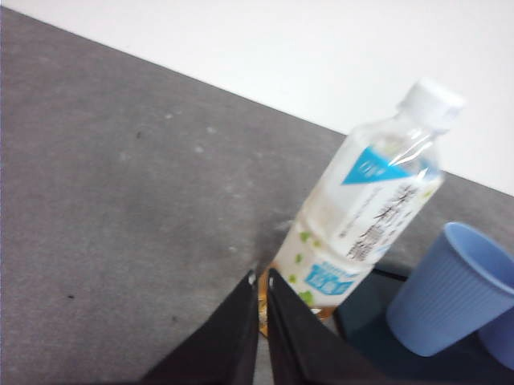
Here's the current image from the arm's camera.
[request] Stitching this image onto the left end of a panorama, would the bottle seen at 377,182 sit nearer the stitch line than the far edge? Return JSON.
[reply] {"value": "yes"}
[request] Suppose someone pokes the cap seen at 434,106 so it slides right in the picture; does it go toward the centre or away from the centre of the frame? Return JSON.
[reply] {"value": "away from the centre"}
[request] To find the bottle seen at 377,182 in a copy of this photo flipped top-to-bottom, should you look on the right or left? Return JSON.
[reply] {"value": "right"}
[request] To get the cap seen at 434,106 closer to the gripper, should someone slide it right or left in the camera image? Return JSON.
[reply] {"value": "left"}
